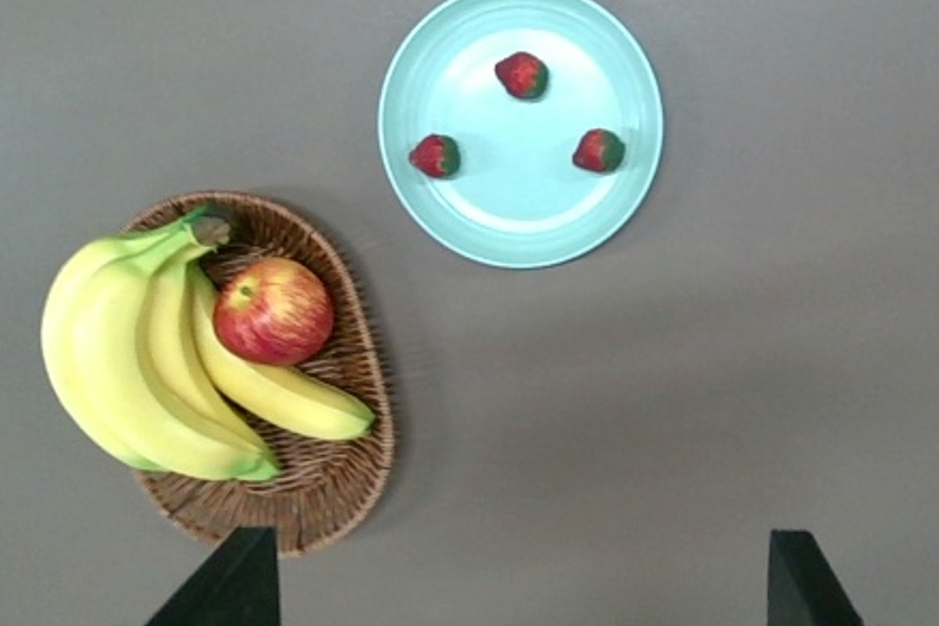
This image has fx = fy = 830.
Input: For grasp planning purposes, which is wider in reality, the plate @ (517, 206) or the red apple?
Output: The plate.
Input: From the plate @ (517, 206), is the red apple down or up in the frame?
Output: Down.
Input: On screen, must the red apple move down or up to reach the red strawberry @ (599, 153)?
Output: Up.
Input: To get to the red apple in this view, which way must the plate @ (517, 206) slide, left or right?
Output: Left.
Input: relative to the red strawberry @ (599, 153), is the red apple left or right in the picture?
Output: Left.
